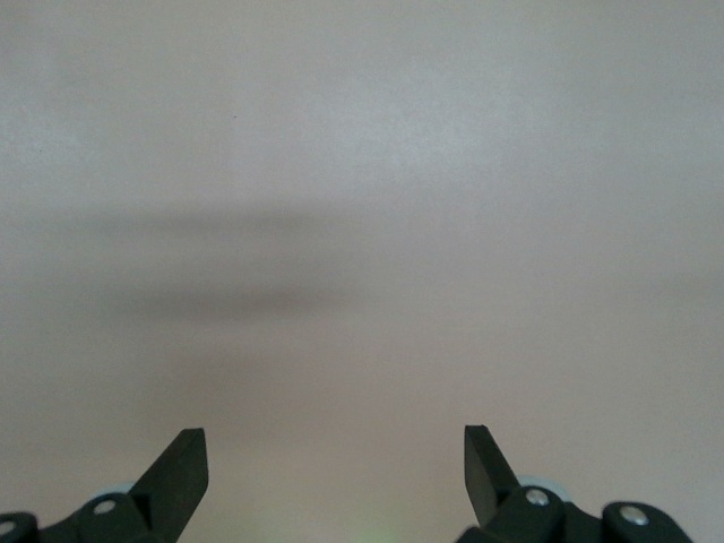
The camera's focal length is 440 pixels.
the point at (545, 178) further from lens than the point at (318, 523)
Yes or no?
no

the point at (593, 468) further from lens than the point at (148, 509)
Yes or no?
yes

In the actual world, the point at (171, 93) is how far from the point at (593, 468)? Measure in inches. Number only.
31.5

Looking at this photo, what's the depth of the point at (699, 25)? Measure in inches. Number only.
20.7

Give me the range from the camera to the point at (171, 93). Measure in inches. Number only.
20.4

